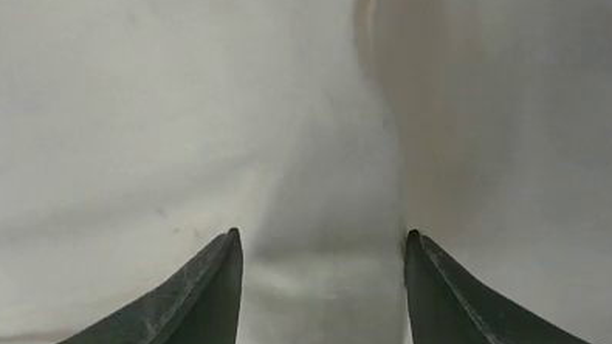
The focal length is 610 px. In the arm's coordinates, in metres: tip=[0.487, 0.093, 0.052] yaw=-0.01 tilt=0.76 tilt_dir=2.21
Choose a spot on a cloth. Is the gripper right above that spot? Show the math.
Cloth: pixel (510, 24)
Where the gripper would land: (372, 212)
Gap right in the image ≈ 0.033 m
Gap up in the image ≈ 0.052 m
Image right, in the arm's axes = (cos(yaw), sin(yaw)) = (cos(-0.01), sin(-0.01)) = (1.000, -0.010)
Image up, in the arm's axes = (-sin(yaw), cos(yaw)) = (0.010, 1.000)
Move = gap right × image right + gap up × image up = 0.033 × (1.000, -0.010) + 0.052 × (0.010, 1.000) = (0.034, 0.052) m
Target = tip + move = (0.487, 0.093) + (0.034, 0.052) = (0.521, 0.145) m
Distance to move = √(0.034² + 0.052²) = 0.062 m
Lined up (within 0.02 m)? 0.062 ≥ 0.02, so no
